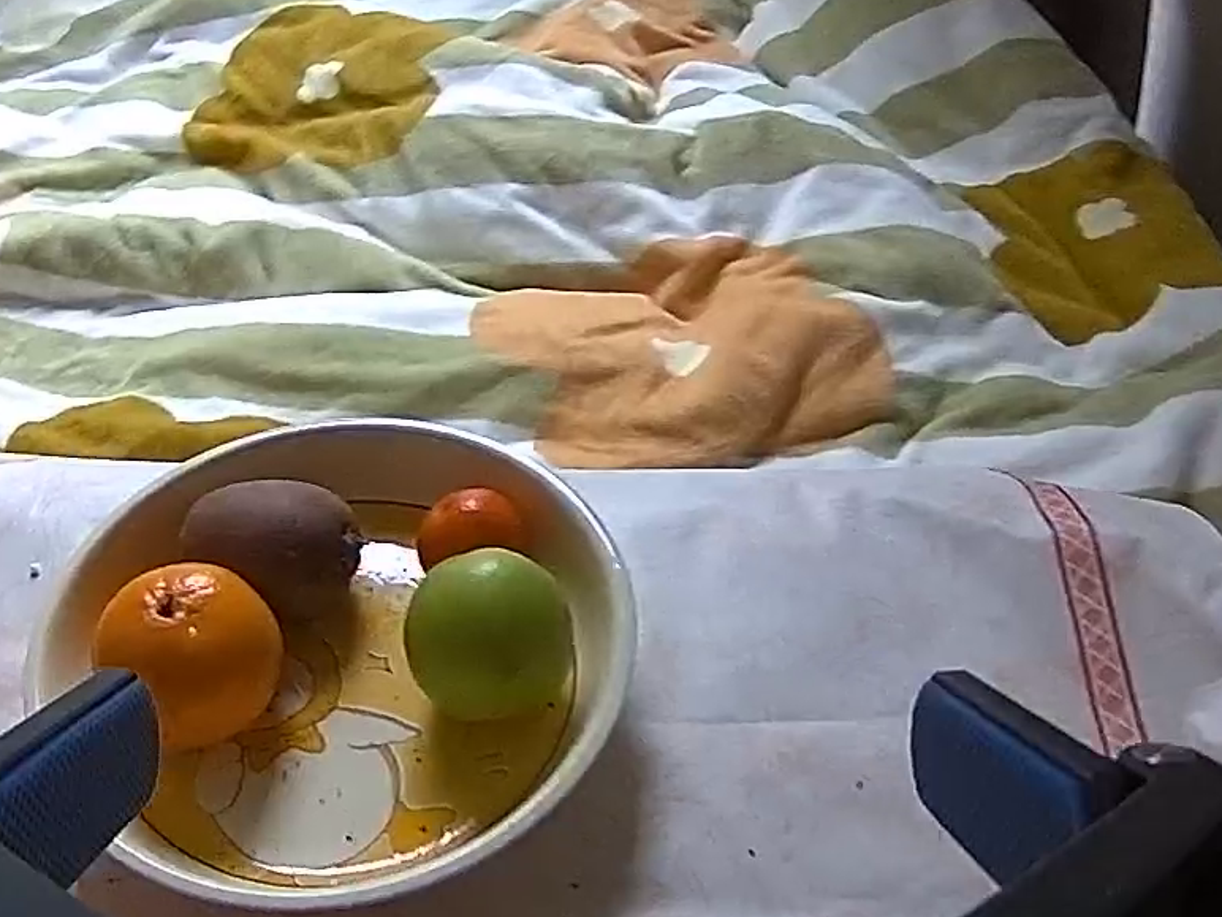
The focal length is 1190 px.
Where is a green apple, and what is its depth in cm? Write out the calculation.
Pixel: (486, 632)
Endpoints: (468, 551), (506, 717)
Apparent size = sqrt((506 - 468)^2 + (717 - 551)^2) = 170 px
Physical size: about 5.2 cm
Depth = focal length * physical size / apparent size = 1190 * 5.2 / 170 = 36.4 cm
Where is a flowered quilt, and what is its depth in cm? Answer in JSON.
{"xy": [820, 203], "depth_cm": 86.4}
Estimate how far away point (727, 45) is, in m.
1.166
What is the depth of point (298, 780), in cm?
35.7
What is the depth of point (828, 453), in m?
0.720
